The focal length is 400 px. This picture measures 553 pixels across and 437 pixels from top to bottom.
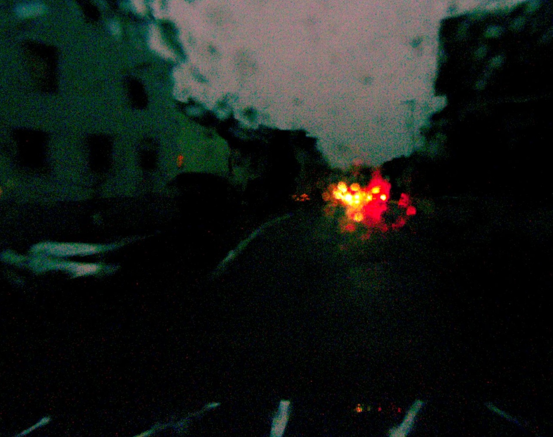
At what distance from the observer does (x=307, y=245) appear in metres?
12.0

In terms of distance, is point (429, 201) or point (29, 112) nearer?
point (29, 112)

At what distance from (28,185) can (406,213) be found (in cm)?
1944

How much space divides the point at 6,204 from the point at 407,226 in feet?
46.2

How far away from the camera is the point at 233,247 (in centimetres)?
1253

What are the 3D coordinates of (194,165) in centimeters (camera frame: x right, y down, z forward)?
(-676, -445, 3320)

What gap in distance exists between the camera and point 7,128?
10.9 meters

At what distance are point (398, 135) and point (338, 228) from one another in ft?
51.1

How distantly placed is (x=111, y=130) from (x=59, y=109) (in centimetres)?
204

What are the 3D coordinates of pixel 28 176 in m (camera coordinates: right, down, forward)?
(-7.04, -1.19, 11.44)

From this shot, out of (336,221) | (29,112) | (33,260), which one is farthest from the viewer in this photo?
(336,221)

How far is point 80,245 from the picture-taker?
10572mm

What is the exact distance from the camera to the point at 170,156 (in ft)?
55.8

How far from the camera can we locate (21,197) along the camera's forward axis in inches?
445

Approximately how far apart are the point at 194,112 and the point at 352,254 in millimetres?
27511

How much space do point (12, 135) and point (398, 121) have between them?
82.0 ft

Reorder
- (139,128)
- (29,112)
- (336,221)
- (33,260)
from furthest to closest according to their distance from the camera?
(336,221) > (139,128) > (29,112) > (33,260)

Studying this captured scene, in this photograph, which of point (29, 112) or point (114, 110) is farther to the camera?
point (114, 110)

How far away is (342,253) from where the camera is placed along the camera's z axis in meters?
10.3

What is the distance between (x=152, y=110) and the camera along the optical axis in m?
15.9

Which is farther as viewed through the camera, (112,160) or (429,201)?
(429,201)

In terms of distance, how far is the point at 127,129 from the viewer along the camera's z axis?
14.7m

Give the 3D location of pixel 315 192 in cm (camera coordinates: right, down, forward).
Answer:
(563, -368, 5643)
